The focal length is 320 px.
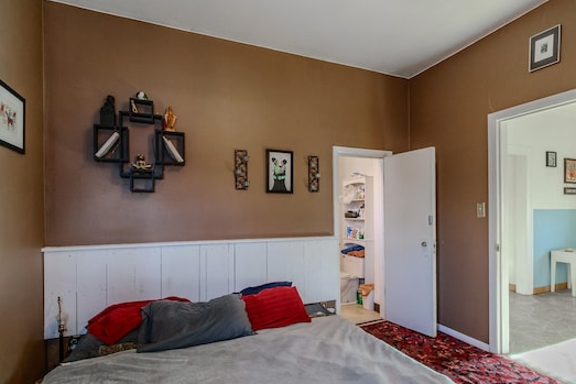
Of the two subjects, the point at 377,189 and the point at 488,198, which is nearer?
the point at 488,198

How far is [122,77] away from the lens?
262cm

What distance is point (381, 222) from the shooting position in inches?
148

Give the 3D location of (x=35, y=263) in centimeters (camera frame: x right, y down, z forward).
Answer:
(-170, 49, 221)

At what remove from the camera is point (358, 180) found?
15.7ft

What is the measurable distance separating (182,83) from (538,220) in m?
5.15

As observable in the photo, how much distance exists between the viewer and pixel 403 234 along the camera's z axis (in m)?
3.40

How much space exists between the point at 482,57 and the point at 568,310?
10.8 feet

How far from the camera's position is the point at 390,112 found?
144 inches

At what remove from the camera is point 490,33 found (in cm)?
277

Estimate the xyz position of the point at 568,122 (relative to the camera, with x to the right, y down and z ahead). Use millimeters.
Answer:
(4317, -1065, 4674)

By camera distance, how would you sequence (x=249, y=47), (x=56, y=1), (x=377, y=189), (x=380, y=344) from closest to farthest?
1. (x=380, y=344)
2. (x=56, y=1)
3. (x=249, y=47)
4. (x=377, y=189)

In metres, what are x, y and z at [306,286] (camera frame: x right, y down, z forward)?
(0.19, 0.93, 3.08)

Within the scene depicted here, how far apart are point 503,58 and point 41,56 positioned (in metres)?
3.66

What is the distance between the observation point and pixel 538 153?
4565 millimetres

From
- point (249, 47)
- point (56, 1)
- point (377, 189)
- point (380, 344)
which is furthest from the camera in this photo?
point (377, 189)

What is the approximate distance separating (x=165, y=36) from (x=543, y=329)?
15.3 feet

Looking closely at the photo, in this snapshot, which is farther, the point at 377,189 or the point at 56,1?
the point at 377,189

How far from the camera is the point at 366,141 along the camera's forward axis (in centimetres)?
352

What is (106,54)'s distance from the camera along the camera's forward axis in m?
2.59

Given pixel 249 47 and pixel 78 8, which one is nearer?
pixel 78 8

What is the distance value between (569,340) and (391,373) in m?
2.75

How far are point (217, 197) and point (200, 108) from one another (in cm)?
79
